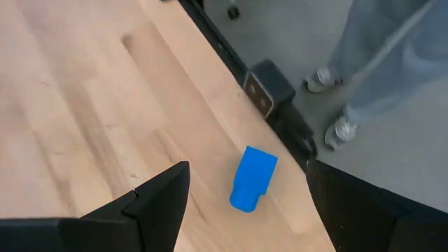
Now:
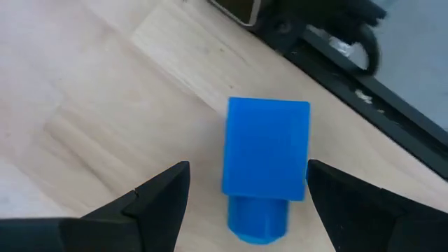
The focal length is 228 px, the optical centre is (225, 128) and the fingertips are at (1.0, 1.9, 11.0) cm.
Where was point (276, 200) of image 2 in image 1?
[254, 193]
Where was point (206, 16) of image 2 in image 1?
[247, 105]
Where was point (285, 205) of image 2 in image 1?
[258, 197]
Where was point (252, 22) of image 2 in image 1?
[266, 116]
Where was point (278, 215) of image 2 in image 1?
[253, 200]
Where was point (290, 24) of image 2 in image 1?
[282, 122]
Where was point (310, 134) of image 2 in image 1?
[273, 172]
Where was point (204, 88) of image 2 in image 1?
[236, 138]
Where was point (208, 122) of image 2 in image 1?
[233, 153]
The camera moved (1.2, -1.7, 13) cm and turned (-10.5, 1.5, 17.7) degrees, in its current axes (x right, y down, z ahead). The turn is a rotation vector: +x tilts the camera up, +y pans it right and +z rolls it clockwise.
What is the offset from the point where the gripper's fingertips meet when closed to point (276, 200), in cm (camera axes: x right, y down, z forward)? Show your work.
In image 1: (254, 193)
Lens distortion: small
Corrected for the turn = (254, 193) rotated by (10.5, -1.5, -17.7) degrees = (259, 140)
Shift in y = 140 − 200 = -60 px
Pixels from centre = 140 − 128 = 12 px
Depth = (focal length × move down − pixels from centre × move ahead) / shift = (228 × (-1.7) − 12 × 13) / (-60) = (-387.6 − 156) / (-60) = -543.6 / (-60) = 9.1 cm
Right of the camera = (x − centre x) × depth / focal length = (276 − 225) × 9.1 / 228 = 2.0 cm
Down from the camera = (y − centre y) × depth / focal length = (200 − 128) × 9.1 / 228 = 2.9 cm
From the fingertips = (right, down, depth) − fingertips = (2.0, 2.9, 9.1) − (1.0, 1.9, 11.0) = (1.0, 1.0, -1.9) cm
Between the fingers? yes
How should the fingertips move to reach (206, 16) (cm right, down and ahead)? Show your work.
In image 1: (247, 105)
Lens distortion: small
Corrected for the turn = (247, 105) rotated by (10.5, -1.5, -17.7) degrees = (227, 57)
Shift in y = 57 − 16 = 41 px
Pixels from centre = 57 − 128 = -71 px
Depth = (focal length × move down − pixels from centre × move ahead) / shift = (228 × (-1.7) − (-71) × 13) / 41 = (-387.6 − (-923)) / 41 = 535.4 / 41 = 13.1 cm
Right of the camera = (x − centre x) × depth / focal length = (206 − 225) × 13.1 / 228 = -1.1 cm
Down from the camera = (y − centre y) × depth / focal length = (16 − 128) × 13.1 / 228 = -6.4 cm
From the fingertips = (right, down, depth) − fingertips = (-1.1, -6.4, 13.1) − (1.0, 1.9, 11.0) = (-2.1, -8.3, 2.1) cm
Between the fingers? no
